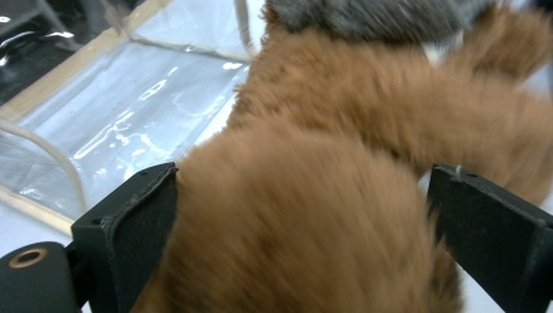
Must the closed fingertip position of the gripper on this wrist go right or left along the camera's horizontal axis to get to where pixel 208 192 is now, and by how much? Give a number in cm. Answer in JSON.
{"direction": "left", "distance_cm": 3.1}

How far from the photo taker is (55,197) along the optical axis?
24.3cm

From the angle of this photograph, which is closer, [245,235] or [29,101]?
[245,235]

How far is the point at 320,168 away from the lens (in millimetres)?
84

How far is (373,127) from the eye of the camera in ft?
0.33

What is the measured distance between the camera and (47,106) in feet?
1.05

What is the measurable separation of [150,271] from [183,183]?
2.9 centimetres

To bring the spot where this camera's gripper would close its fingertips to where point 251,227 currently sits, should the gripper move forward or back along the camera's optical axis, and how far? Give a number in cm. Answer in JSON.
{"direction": "back", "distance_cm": 3.5}

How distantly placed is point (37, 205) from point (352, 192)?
27.4cm

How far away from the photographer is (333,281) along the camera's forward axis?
0.07m

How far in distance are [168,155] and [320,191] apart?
0.21 meters

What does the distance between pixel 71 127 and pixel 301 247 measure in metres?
0.32

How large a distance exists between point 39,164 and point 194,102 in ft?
0.52

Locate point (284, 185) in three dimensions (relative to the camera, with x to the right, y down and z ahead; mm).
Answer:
(2, 8, 82)

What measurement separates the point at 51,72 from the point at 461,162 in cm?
45.6

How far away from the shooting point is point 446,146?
0.10 metres

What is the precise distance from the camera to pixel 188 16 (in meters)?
0.40

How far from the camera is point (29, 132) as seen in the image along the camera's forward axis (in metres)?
0.30

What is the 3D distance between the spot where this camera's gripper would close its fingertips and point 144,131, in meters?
0.22

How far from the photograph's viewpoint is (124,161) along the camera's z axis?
261 mm

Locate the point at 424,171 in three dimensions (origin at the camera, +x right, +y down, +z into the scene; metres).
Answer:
(0.049, 0.005, 0.094)

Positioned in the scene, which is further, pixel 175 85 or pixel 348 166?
pixel 175 85

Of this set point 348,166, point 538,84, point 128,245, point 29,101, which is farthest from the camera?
point 29,101

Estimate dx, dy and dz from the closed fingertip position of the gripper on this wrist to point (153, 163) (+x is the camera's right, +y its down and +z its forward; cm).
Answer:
(-12.2, -0.1, 14.3)

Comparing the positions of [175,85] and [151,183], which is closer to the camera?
[151,183]

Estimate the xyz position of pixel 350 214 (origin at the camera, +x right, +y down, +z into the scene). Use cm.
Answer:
(2.0, 1.6, 7.6)

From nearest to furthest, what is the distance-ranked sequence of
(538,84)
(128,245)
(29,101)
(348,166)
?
(128,245) → (348,166) → (538,84) → (29,101)
